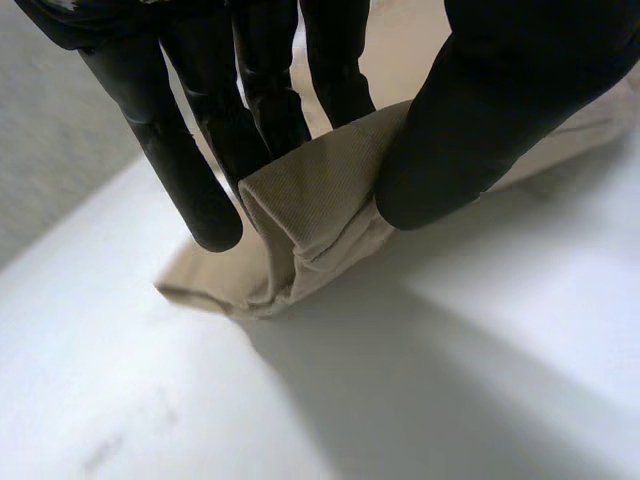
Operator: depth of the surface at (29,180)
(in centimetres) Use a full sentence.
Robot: Seen from the camera, the surface at (29,180) lies at a depth of 63.2 centimetres.
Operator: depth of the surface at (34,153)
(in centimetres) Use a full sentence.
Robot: Seen from the camera, the surface at (34,153) lies at a depth of 62.4 centimetres.
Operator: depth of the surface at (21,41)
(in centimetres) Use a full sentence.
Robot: Seen from the camera, the surface at (21,41) lies at a depth of 57.4 centimetres.
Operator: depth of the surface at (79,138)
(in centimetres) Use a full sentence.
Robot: Seen from the camera, the surface at (79,138) lies at a depth of 65.1 centimetres.
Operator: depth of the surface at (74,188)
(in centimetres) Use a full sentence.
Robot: Seen from the camera, the surface at (74,188) lies at a depth of 66.9 centimetres.
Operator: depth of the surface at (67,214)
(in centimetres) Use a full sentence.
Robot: Seen from the camera, the surface at (67,214) lies at a depth of 67.1 centimetres.
